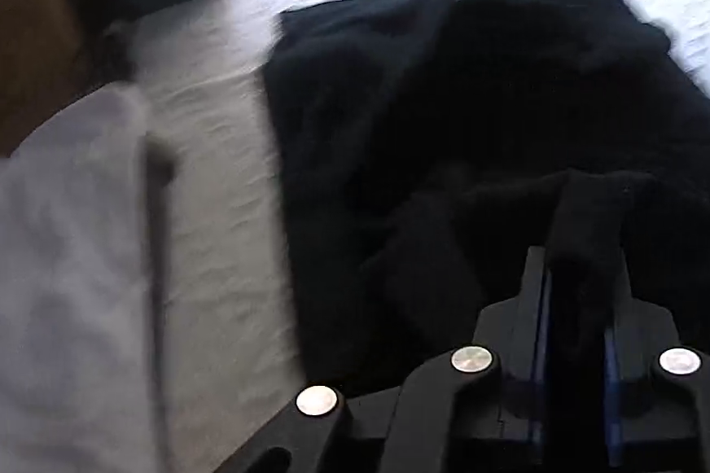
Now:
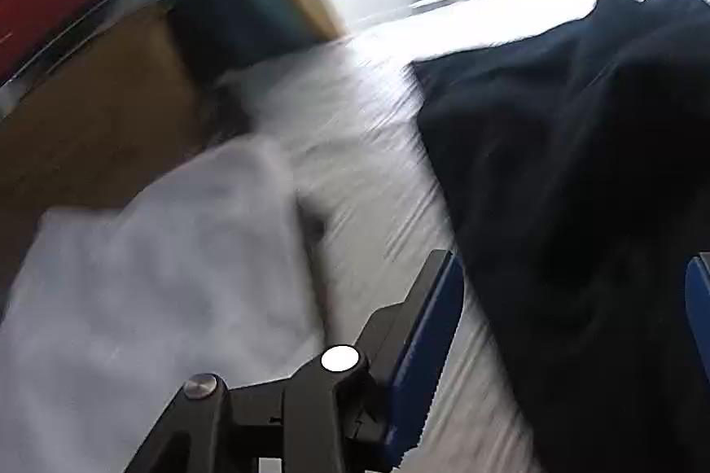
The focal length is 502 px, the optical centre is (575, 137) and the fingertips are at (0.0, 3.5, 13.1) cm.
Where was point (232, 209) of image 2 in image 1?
[93, 153]
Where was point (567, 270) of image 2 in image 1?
[374, 220]
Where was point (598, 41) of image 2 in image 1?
out of view
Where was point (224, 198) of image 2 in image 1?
[88, 143]
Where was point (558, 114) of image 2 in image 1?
[394, 62]
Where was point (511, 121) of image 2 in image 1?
[347, 70]
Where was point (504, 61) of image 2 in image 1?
[365, 11]
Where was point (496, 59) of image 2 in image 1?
[358, 9]
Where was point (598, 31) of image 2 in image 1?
out of view
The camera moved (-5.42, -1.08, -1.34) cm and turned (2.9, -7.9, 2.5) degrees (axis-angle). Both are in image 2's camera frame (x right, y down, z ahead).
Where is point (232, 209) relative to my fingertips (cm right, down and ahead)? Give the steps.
In image 1: (93, 153)
Lens distortion: too large to triangulate
Depth ≈ 24.3 cm
Right of the camera ≈ -20.2 cm
Down from the camera ≈ 4.3 cm
Offset = (right, down, depth) - fingertips = (-20.2, 4.3, 24.3) - (0.0, 3.5, 13.1) = (-20.2, 0.8, 11.2) cm
Is that point where the fingertips would close? no
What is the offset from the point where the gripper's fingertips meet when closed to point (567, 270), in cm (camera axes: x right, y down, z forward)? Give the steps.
In image 1: (374, 220)
Lens distortion: too large to triangulate
Depth ≈ 22.6 cm
Right of the camera ≈ -0.4 cm
Down from the camera ≈ 6.2 cm
Offset = (right, down, depth) - fingertips = (-0.4, 6.2, 22.6) - (0.0, 3.5, 13.1) = (-0.4, 2.7, 9.5) cm
Is that point where the fingertips would close? no
